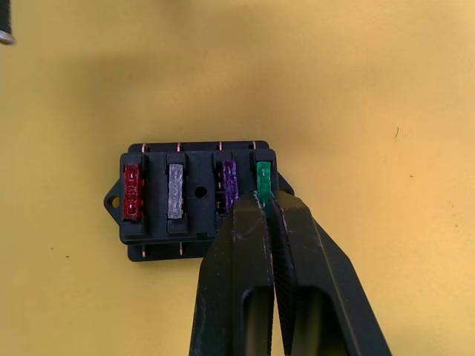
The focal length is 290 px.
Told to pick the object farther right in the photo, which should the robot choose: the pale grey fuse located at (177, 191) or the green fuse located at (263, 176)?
The green fuse.
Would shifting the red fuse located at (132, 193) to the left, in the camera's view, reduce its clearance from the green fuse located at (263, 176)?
No.
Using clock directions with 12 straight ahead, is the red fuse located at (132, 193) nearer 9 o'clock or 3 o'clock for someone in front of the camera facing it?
3 o'clock.
